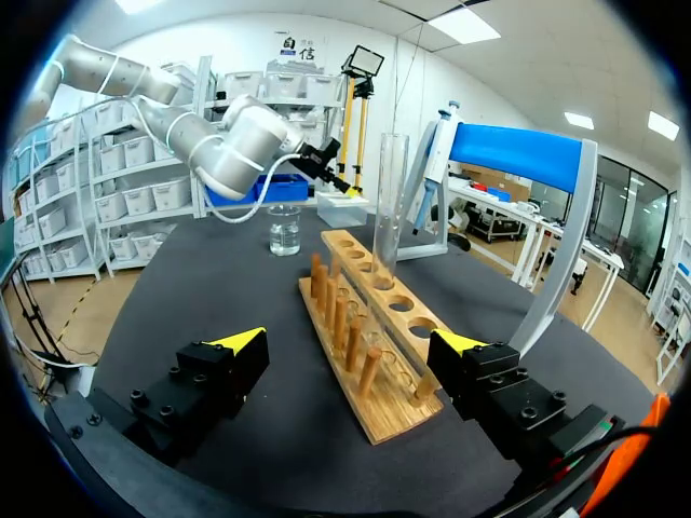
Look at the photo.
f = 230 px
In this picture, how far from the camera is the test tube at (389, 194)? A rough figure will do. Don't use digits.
Seventeen centimetres
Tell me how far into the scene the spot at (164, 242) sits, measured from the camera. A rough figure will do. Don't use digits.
Forty-two centimetres
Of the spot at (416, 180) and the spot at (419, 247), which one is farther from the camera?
The spot at (419, 247)
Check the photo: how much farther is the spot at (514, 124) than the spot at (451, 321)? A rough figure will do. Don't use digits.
Two hundred ninety-one centimetres
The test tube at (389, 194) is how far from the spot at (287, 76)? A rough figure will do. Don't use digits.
One hundred eighty-six centimetres
